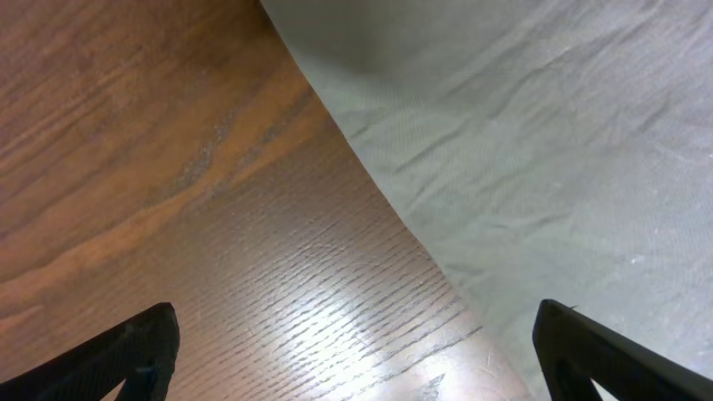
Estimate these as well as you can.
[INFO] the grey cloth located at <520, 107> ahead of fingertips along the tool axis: 0.123 m
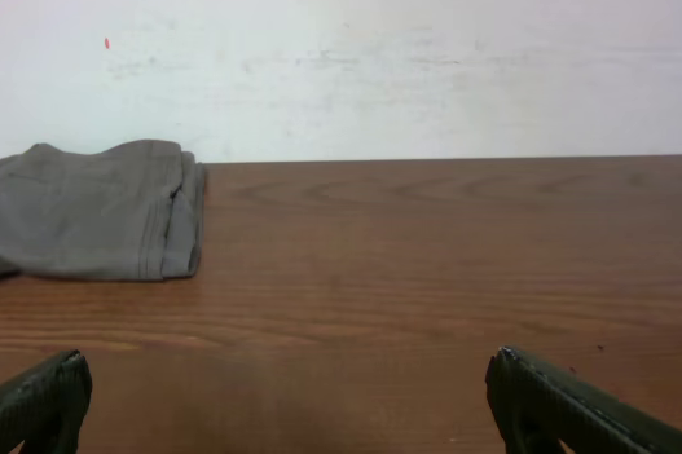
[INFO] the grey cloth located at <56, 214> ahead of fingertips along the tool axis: 0.310 m
